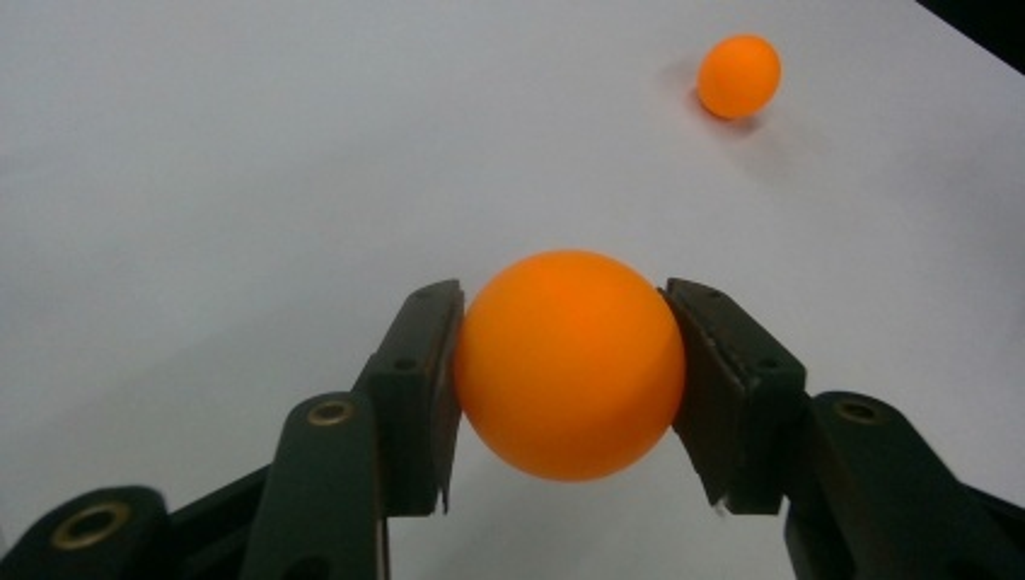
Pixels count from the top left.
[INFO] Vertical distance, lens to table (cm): 17
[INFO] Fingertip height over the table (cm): 7
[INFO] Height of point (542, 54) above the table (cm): 0
